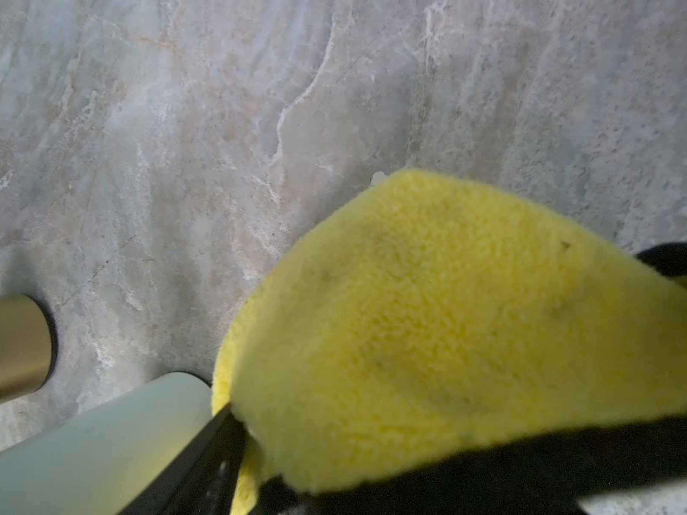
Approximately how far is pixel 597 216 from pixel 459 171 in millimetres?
54

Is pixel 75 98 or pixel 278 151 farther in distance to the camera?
pixel 75 98

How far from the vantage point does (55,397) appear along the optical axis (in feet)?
0.64

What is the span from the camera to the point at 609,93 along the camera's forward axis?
0.362 feet

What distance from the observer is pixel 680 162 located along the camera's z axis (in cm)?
10.5

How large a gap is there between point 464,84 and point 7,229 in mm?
303

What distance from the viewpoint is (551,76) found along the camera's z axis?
0.379 feet

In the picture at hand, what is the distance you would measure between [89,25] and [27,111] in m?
0.07

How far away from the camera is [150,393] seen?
14.0 cm

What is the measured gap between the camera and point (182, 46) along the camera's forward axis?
0.531ft

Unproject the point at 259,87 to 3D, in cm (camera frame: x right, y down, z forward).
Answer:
(-4.3, -8.2, 15.0)

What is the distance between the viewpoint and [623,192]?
11.0cm

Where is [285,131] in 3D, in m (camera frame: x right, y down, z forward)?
(-0.029, -0.060, 0.146)

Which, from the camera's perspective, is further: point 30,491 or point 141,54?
point 141,54

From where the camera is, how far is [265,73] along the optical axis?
5.85 inches

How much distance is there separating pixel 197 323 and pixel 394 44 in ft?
0.55

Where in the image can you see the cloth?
(440,312)

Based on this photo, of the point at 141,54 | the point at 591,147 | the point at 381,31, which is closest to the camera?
the point at 591,147
